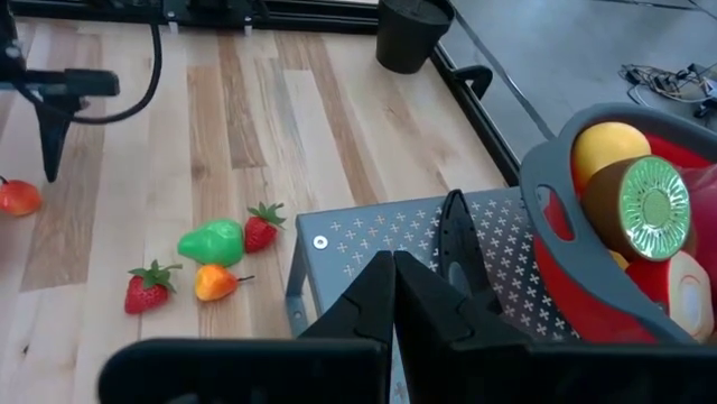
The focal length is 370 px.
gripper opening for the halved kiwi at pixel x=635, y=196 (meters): 0.049
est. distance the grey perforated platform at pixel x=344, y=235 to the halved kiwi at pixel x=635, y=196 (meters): 0.158
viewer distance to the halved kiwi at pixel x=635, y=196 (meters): 0.171
